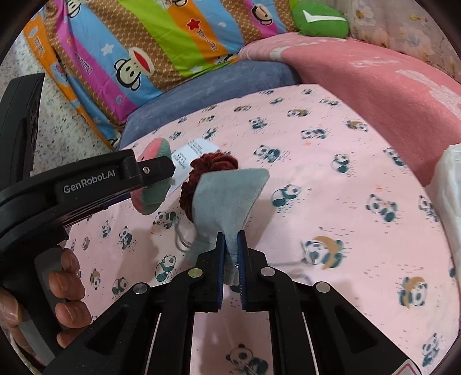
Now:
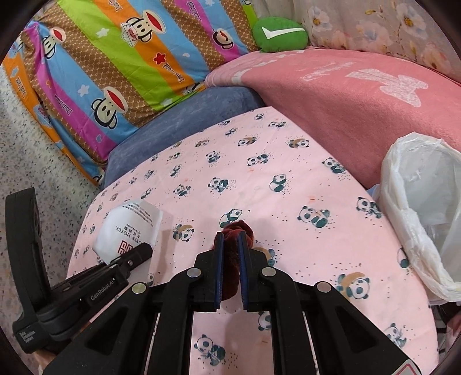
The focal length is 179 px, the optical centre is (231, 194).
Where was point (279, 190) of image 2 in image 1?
[343, 171]
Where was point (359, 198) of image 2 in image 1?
[420, 197]
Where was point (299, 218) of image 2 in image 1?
[367, 207]
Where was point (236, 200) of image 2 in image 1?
[292, 175]
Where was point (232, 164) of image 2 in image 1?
[282, 134]
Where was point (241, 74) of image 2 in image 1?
[281, 50]
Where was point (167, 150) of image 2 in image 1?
[198, 113]
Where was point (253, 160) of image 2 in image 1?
[308, 133]
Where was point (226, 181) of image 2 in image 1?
[277, 151]
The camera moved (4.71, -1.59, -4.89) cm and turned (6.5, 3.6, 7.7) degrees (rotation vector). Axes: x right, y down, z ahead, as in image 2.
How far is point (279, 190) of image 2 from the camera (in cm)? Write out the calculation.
In image 1: (343, 171)
Lens distortion: too large to triangulate
Depth: about 22.8 cm
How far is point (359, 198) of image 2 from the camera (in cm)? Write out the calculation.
In image 1: (420, 197)
Lens distortion: too large to triangulate
Depth: about 17.2 cm
